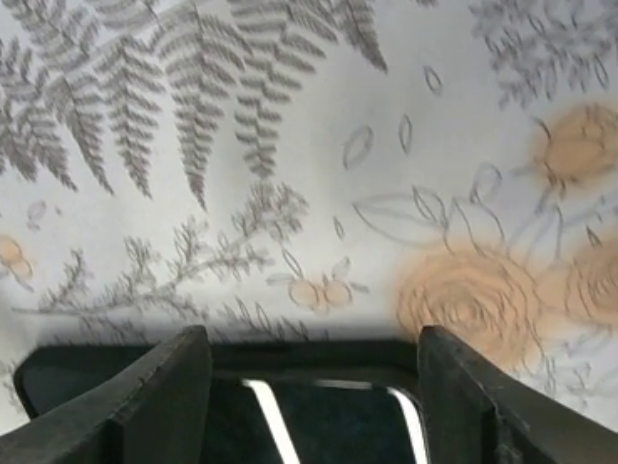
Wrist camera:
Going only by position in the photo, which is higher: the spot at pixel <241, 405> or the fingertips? The fingertips.
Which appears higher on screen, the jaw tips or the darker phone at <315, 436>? The jaw tips.
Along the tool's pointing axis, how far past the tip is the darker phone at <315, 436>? 0.4 in forward.
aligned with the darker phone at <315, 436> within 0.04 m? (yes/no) No
